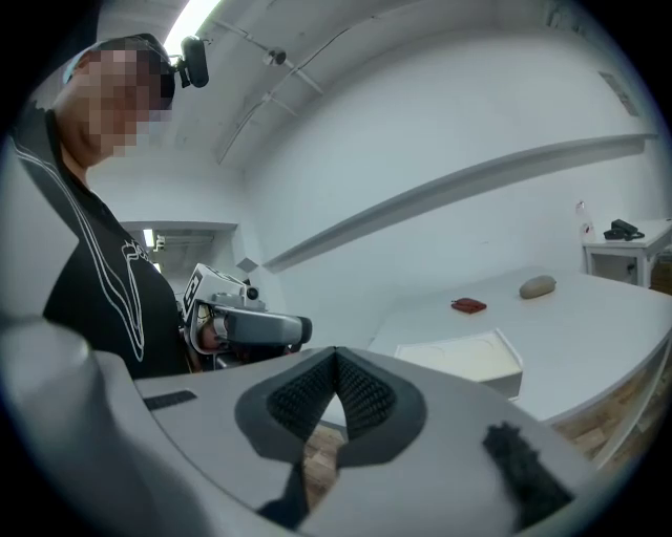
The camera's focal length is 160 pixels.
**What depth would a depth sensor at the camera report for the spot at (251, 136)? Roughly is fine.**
about 5 ft

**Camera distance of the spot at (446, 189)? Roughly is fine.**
about 3 ft

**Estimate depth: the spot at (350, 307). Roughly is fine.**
about 5 ft

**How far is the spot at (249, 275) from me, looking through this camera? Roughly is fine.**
about 7 ft

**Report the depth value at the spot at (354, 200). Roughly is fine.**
about 4 ft

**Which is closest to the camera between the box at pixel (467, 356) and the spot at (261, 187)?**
the box at pixel (467, 356)

